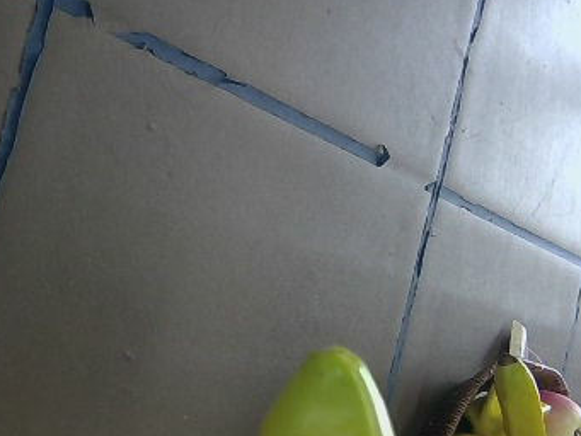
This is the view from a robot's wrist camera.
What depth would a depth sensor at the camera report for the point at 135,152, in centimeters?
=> ~41.1cm.
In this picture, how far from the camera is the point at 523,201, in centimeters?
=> ~80.9cm.
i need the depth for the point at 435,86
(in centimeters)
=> ~64.2cm.
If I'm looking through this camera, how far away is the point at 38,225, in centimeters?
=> ~37.2cm.
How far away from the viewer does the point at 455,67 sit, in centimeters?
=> ~66.2cm.
